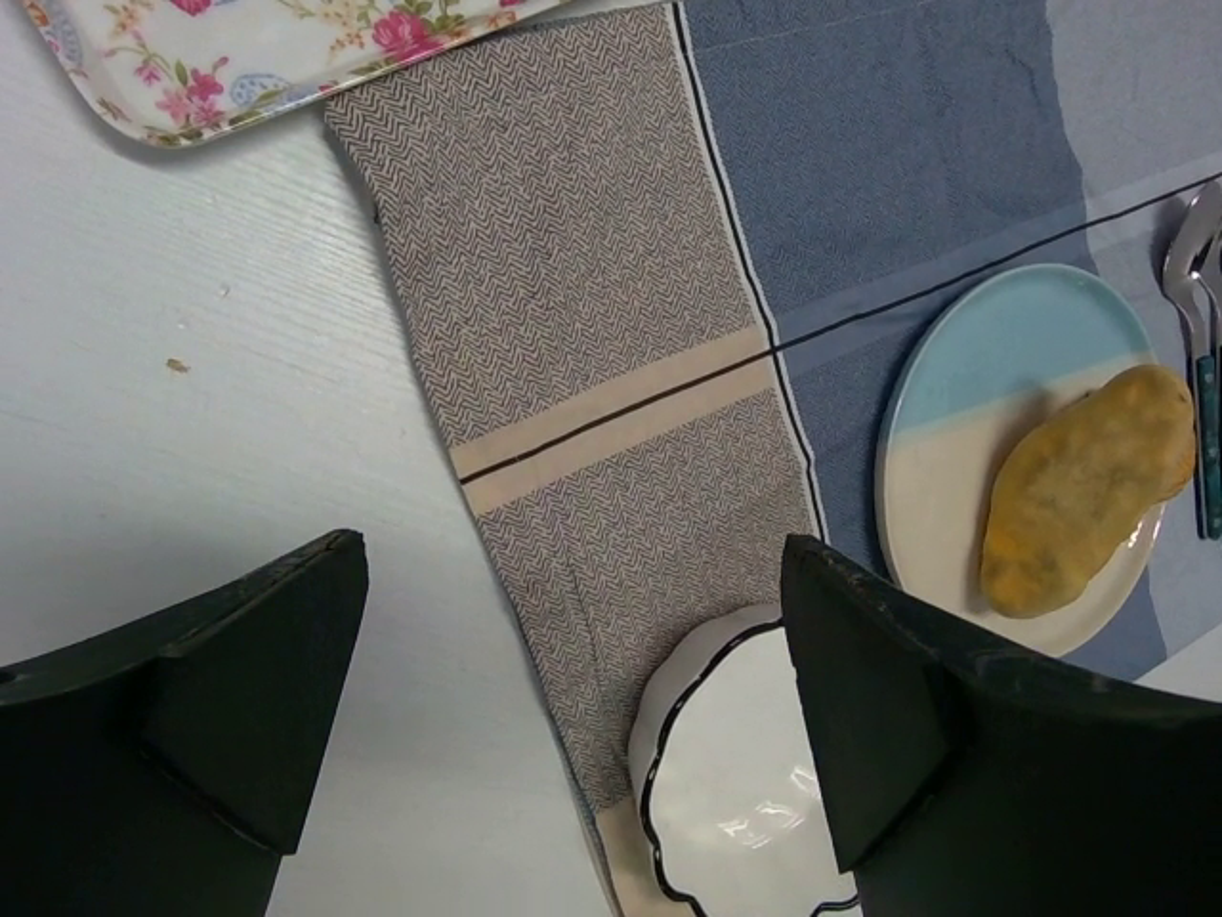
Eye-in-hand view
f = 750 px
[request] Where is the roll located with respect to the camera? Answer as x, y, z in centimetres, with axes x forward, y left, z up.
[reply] 34.2, -22.5, -1.1
